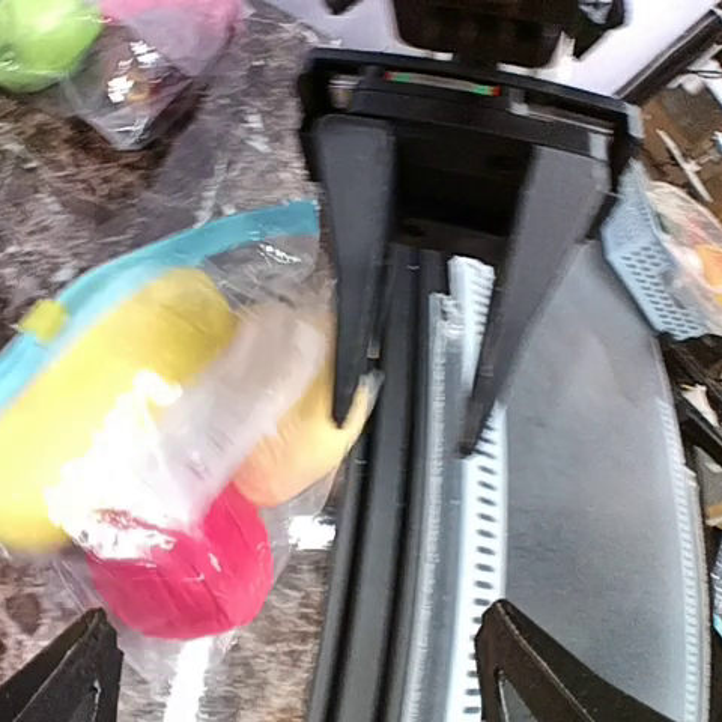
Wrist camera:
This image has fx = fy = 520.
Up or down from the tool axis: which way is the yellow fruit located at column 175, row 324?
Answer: up
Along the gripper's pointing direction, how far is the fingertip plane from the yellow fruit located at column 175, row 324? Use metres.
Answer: 0.083
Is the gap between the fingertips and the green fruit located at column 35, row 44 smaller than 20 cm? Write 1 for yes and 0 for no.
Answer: 0
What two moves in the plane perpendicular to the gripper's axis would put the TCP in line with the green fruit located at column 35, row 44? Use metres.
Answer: 0.142 to the left and 0.157 up
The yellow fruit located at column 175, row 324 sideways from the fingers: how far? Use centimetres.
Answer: 3.7 to the left
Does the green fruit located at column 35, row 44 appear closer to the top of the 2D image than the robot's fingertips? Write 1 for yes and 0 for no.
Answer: 1
